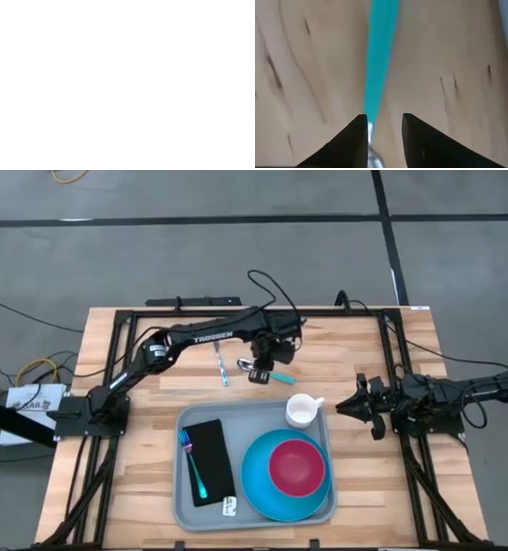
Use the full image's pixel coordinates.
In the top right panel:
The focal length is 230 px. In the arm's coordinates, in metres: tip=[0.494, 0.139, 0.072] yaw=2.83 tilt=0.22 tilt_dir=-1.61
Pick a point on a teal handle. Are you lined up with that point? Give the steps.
Teal handle: pixel (382, 40)
Where the gripper would land: (385, 94)
Offset right in the picture ~ -0.002 m
Offset up in the picture ~ 0.043 m
Picture right, in the arm's axes = (cos(yaw), sin(yaw)) = (cos(2.83), sin(2.83)) = (-0.952, 0.307)
Picture up, in the arm's axes = (-sin(yaw), cos(yaw)) = (-0.307, -0.952)
Move = offset right * picture right + offset up * picture up = -0.002 * (-0.952, 0.307) + 0.043 * (-0.307, -0.952) = (-0.011, -0.042) m
New position = tip + move = (0.494, 0.139) + (-0.011, -0.042) = (0.483, 0.097) m
Distance to move = sqrt((-0.011)**2 + (-0.042)**2) = 0.043 m
Lined up (within 0.02 m)? 0.043 >= 0.02, so no
